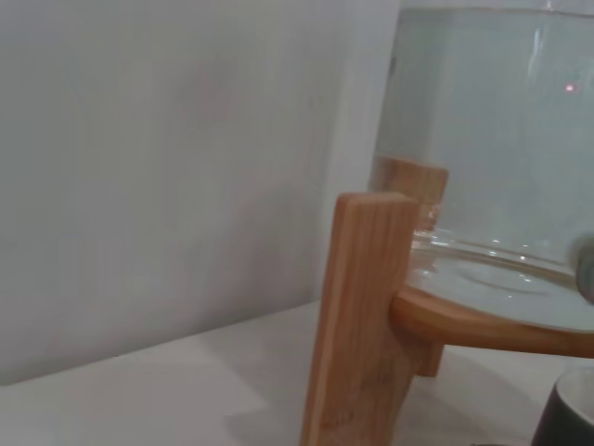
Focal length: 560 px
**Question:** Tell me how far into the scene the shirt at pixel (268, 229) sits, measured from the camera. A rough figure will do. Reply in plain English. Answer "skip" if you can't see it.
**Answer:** skip

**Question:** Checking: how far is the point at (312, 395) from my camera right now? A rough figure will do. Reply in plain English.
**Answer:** Looking through the camera, the point at (312, 395) is about 0.24 meters away.

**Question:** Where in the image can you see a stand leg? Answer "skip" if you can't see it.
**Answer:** (357, 321)

